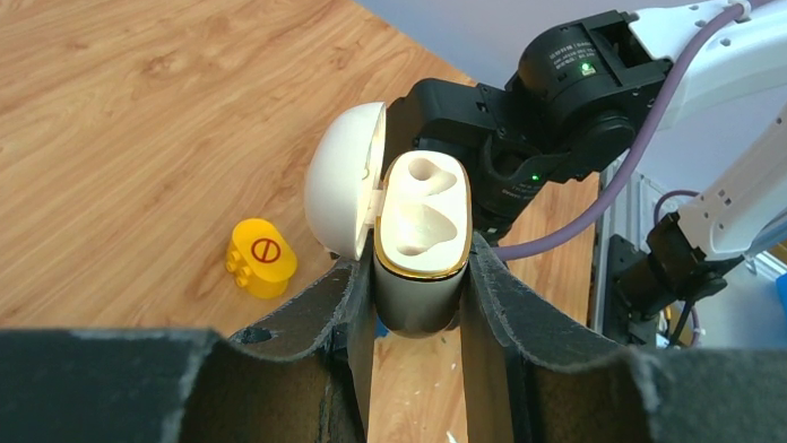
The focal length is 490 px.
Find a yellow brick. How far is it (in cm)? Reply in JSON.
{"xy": [262, 257], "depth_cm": 39.8}
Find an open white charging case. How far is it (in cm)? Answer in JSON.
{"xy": [422, 245], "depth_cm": 11.2}
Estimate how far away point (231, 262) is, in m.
0.400
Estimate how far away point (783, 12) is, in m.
0.283
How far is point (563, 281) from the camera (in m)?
0.595
